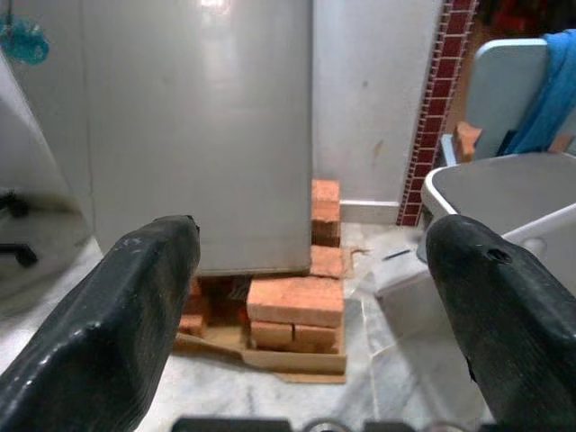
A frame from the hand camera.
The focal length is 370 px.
What depth would a depth sensor at the camera report for point column 429, row 38? approximately 902 millimetres
Point column 505, row 286 is less than 90 millimetres from camera, true? Return a boolean. true
In this picture, how far from the camera is point column 294, row 99? approximately 576 millimetres
